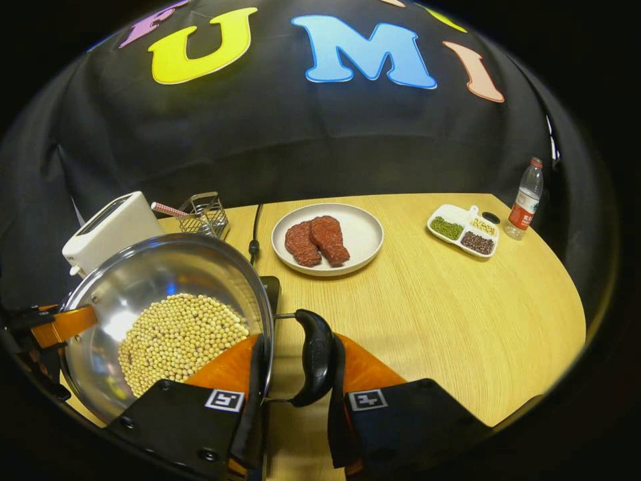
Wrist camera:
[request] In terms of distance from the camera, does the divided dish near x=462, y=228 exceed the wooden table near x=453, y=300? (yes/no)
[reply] yes
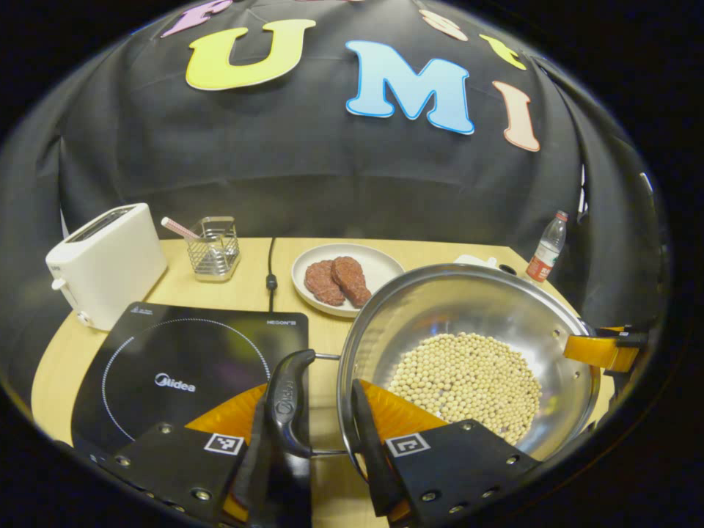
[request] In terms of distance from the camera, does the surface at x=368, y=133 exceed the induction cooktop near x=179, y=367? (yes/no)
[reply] yes
